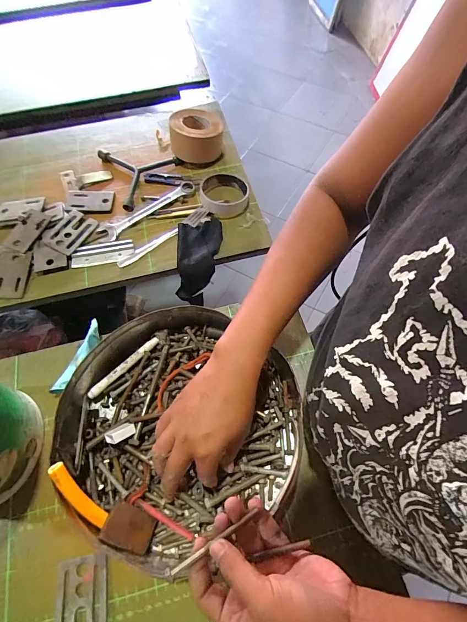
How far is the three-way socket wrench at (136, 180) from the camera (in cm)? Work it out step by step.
Edge pixels: (101, 161), (181, 161)
Physical span parallel to the image plane ≈ 14.9 cm
Span in pixels = 181 - 101 = 80 px
Focal length ≈ 320 px
Distance = focal length * physical span / span in pixels = 320 * 14.9 / 80 = 59.6 cm
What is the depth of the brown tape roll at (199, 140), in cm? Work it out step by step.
Edge pixels: (196, 108), (196, 165)
Physical span parallel to the image plane ≈ 10.9 cm
Span in pixels = 165 - 108 = 57 px
Distance = focal length * physical span / span in pixels = 320 * 10.9 / 57 = 61.2 cm
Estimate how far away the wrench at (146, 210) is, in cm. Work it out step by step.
Edge pixels: (96, 239), (194, 187)
Physical span parallel to the image plane ≈ 19.6 cm
Span in pixels = sqrt((194 - 96)^2 + (239 - 187)^2) = 111 px
Distance = focal length * physical span / span in pixels = 320 * 19.6 / 111 = 56.5 cm
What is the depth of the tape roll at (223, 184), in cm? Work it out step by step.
Edge pixels: (199, 196), (249, 196)
Physical span parallel to the image plane ≈ 8.6 cm
Span in pixels = 249 - 199 = 50 px
Distance = focal length * physical span / span in pixels = 320 * 8.6 / 50 = 55.0 cm
